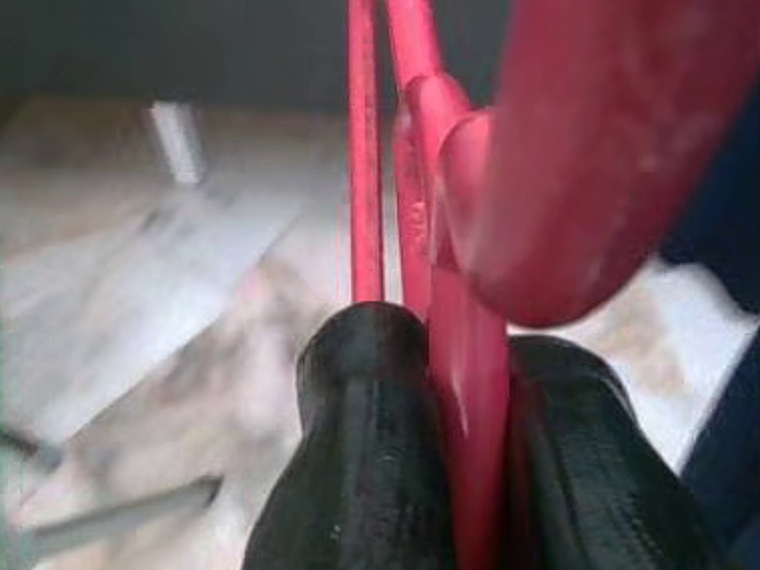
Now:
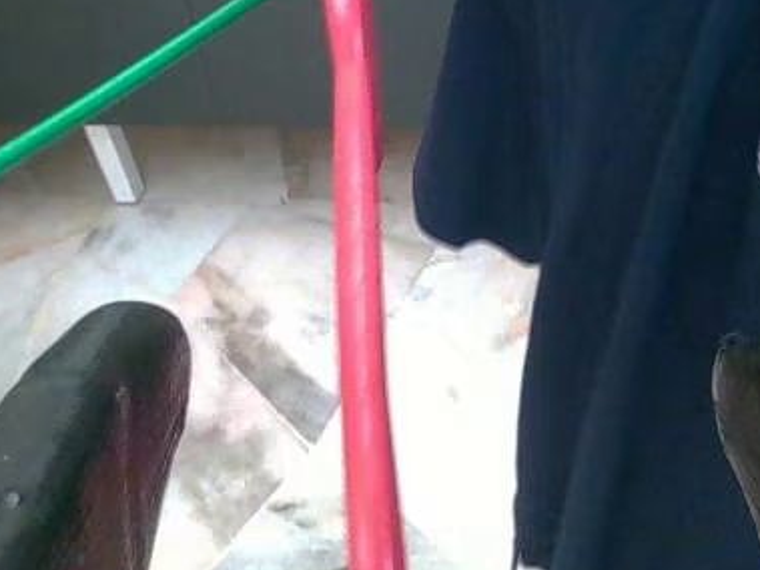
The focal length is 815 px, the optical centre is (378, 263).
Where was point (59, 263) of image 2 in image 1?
[117, 245]
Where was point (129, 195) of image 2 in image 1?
[192, 176]
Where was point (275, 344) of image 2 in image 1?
hidden
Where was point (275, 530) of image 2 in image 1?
hidden
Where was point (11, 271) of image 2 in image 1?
[67, 251]
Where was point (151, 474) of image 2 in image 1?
on the gripper
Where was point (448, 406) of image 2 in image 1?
hidden
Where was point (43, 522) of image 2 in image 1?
on the gripper
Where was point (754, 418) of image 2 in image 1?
on the gripper
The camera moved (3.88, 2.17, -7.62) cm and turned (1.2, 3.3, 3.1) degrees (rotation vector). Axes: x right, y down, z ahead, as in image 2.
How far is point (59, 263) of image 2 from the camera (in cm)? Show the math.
Match in image 1: (117, 245)
Lens distortion: small
Corrected for the turn = (117, 245) rotated by (-1.2, -3.3, -3.1) degrees = (64, 278)
Parallax in y = 278 - 263 = 15 px
Pixels from centre = 278 - 263 = 15 px
Depth = (focal length × move down - pixels from centre × move ahead) / parallax = (815 × 2.17 - 15 × (-7.62)) / 15 = (1768.55 - (-114.3)) / 15 = 1882.85 / 15 = 125.5 cm
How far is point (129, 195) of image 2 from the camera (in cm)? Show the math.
Match in image 1: (192, 176)
Lens distortion: small
Corrected for the turn = (192, 176) rotated by (-1.2, -3.3, -3.1) degrees = (138, 204)
Parallax in x = 138 - 129 = 9 px, too small to triangulate
Estimated depth ≈ 131.0 cm
